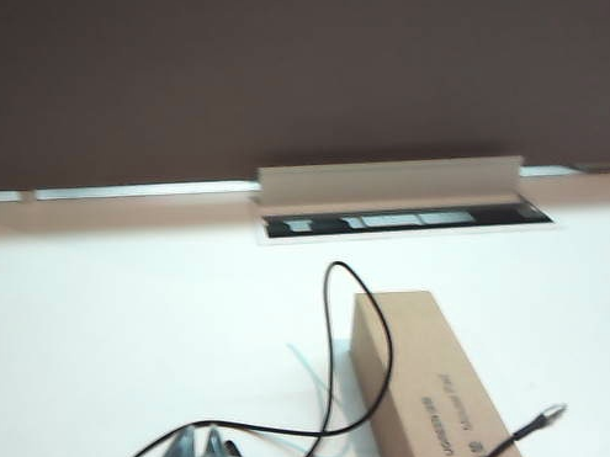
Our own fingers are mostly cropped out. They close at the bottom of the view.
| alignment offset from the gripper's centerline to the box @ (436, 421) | right 0.122 metres, down 0.201 metres |
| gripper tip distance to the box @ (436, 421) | 0.300 metres |
